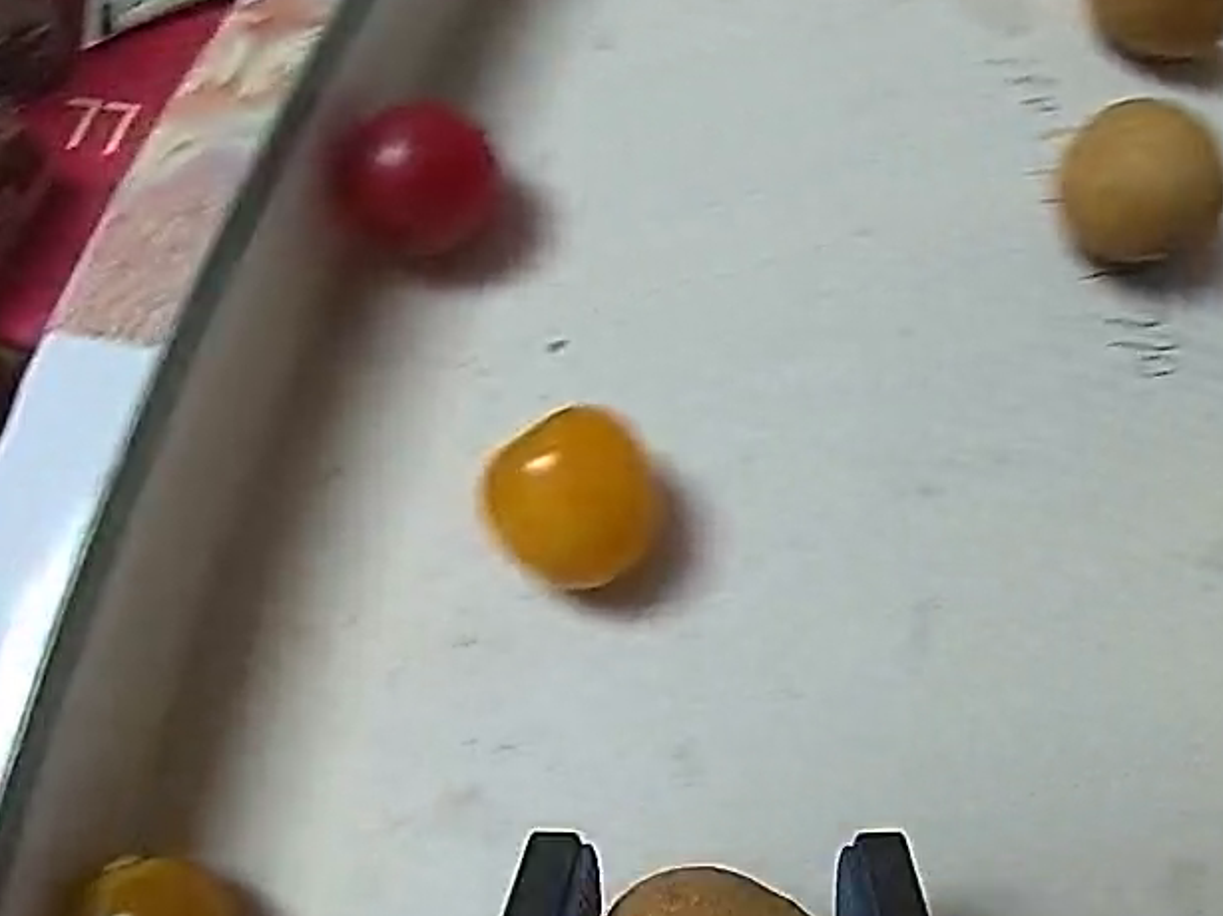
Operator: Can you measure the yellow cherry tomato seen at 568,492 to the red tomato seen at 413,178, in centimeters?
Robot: Best guess: 5.2 cm.
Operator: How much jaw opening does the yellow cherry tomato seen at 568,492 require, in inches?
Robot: Probably around 0.8 in.
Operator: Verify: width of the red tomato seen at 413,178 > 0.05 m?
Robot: No
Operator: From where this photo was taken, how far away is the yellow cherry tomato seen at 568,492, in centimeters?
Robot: It's roughly 14.3 cm from the lens.
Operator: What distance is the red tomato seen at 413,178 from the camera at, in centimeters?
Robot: Its depth is about 15.8 cm.
